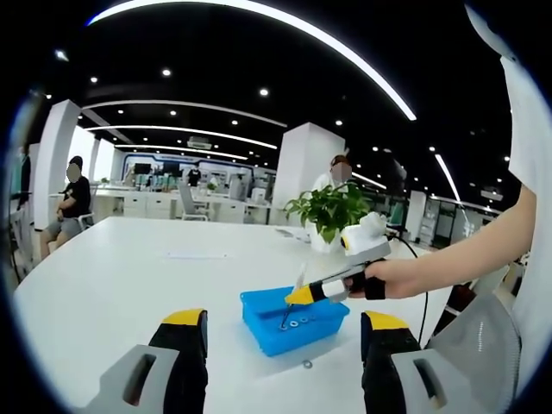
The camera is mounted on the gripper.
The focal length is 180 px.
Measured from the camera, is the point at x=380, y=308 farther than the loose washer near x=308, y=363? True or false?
True

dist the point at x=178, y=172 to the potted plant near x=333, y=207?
526.1 cm

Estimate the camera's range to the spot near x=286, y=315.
32.9 cm

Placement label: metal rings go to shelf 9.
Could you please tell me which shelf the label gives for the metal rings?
The label says the metal rings go to shelf 9.

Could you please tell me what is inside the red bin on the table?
The bin on the table is actually blue, and it holds some small metal rings.

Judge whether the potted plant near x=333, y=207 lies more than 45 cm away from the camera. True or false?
True

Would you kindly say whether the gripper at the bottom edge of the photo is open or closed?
It is open.

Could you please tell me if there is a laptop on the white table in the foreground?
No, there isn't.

